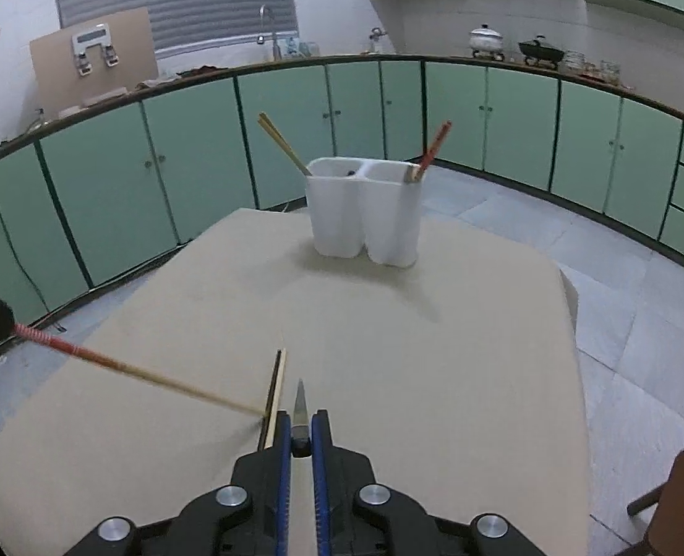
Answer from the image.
| camera range to the point at column 108, row 205 | 129.9cm |
| the point at column 576, row 190 camera depth | 185.9cm |
| the point at column 333, row 473 depth value | 8.6cm |
| the point at column 25, row 164 depth value | 98.2cm |
| range the point at column 576, row 190 to the point at column 331, row 40 | 184.5cm |
| estimated depth of the point at column 208, row 496 | 7.0cm |
| point-to-point distance the point at column 108, row 205–the point at column 25, row 164 | 40.5cm |
